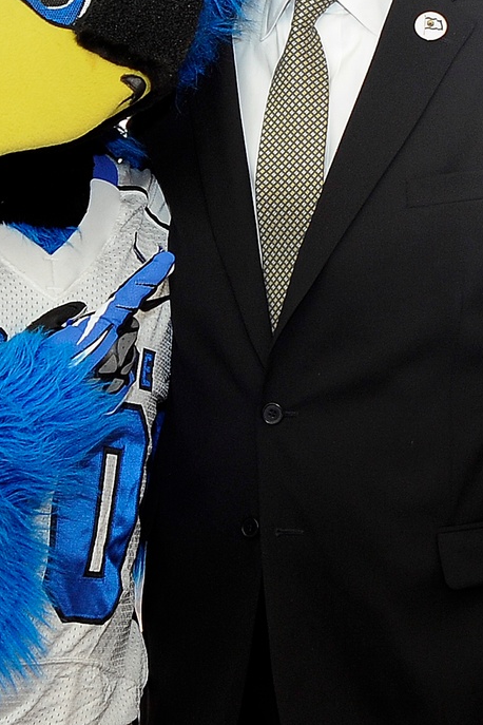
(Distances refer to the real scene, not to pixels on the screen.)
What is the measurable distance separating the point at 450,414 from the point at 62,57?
1.68ft

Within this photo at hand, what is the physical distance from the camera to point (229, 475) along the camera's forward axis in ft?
5.26

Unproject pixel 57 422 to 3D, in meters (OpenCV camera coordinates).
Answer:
(-0.15, 0.05, 1.31)

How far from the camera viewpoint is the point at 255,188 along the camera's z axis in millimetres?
1642

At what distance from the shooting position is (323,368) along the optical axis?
157 centimetres

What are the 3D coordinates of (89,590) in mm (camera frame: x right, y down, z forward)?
(-138, 206, 1444)

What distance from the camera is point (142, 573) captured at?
168cm

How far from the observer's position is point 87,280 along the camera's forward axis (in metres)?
1.47

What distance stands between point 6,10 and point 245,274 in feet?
1.25

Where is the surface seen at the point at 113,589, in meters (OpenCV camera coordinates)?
(-0.12, 0.21, 1.46)

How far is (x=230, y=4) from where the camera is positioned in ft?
5.12

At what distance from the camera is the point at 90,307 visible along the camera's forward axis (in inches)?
57.4

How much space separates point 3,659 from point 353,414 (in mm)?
428

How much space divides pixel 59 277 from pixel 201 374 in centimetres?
22

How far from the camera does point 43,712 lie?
142cm

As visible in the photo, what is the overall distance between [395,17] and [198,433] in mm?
467

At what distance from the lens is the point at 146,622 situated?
1723 millimetres

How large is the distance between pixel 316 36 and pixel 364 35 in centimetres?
5
